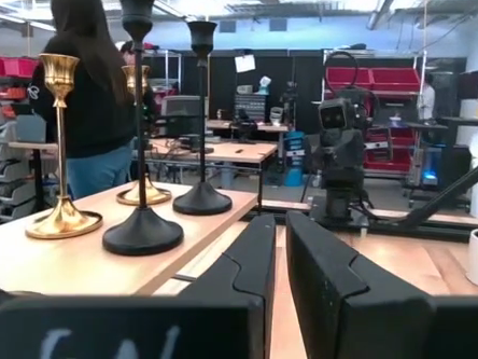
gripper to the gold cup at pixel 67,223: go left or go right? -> left
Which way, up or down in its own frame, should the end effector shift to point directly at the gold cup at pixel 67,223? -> down
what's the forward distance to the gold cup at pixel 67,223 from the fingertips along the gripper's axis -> 18.7 cm
